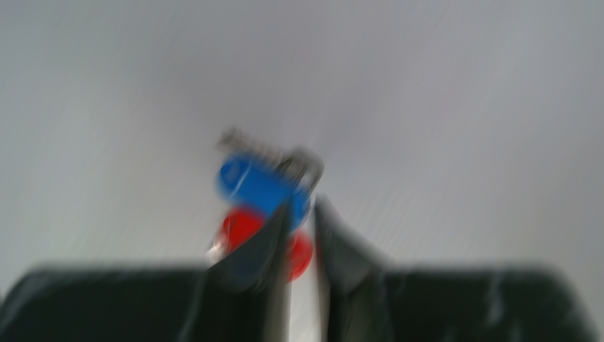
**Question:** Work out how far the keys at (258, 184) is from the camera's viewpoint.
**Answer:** 16cm

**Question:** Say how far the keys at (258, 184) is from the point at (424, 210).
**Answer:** 9cm

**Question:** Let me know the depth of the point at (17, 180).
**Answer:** 16cm

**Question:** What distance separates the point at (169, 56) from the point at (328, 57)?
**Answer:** 8cm

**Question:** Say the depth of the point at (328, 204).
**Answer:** 17cm

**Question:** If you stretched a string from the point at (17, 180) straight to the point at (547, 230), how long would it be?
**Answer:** 28cm

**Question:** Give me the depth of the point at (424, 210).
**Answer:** 17cm

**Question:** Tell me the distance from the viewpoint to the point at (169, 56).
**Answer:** 16cm

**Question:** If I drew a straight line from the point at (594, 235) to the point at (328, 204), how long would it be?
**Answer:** 15cm

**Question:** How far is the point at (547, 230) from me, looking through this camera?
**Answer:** 18cm

